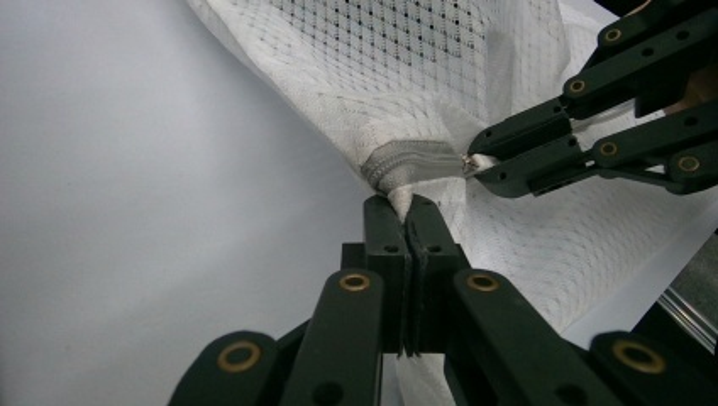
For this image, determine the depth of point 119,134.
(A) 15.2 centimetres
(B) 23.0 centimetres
A
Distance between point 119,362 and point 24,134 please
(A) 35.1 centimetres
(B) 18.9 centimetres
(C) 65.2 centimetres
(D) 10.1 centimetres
D
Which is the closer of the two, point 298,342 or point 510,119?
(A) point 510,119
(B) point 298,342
B
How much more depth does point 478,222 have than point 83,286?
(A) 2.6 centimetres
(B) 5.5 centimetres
B
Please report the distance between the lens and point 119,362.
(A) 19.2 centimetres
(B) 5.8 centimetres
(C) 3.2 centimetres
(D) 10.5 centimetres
D
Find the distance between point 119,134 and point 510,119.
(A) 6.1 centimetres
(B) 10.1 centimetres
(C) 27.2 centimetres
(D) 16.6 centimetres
D
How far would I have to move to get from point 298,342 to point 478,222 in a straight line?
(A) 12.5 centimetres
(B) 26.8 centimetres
A
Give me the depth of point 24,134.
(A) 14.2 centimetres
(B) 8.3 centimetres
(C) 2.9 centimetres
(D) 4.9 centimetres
A
